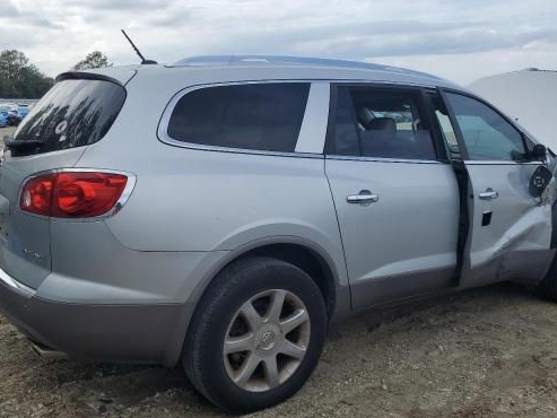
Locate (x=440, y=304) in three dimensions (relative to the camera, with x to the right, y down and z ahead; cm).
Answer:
(127, 75, 497)

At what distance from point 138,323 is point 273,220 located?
2.59 feet

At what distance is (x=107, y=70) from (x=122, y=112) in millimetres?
517

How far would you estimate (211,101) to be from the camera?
311 cm

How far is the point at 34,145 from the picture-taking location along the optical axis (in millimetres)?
3046

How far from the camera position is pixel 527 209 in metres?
4.52

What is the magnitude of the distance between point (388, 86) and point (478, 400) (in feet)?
6.16

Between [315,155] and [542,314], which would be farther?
[542,314]

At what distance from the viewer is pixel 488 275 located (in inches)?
170

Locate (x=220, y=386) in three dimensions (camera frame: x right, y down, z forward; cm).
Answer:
(-27, 84, 303)

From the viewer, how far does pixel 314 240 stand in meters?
3.25

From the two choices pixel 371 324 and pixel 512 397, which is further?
pixel 371 324

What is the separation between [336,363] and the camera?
3856mm

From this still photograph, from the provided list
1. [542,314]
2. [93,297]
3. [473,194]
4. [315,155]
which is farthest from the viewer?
[542,314]

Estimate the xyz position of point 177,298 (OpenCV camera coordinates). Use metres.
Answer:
(-0.45, 0.40, 2.86)

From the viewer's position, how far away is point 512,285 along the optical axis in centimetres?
542

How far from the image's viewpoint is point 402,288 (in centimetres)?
380

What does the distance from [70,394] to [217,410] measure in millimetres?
796

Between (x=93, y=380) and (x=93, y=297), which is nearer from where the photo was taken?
(x=93, y=297)

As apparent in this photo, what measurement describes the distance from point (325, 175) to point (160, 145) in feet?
2.97

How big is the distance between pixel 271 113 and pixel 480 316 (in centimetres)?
246

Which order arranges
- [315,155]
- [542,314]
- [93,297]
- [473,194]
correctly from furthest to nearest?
[542,314]
[473,194]
[315,155]
[93,297]

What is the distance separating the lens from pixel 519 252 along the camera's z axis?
14.8 ft
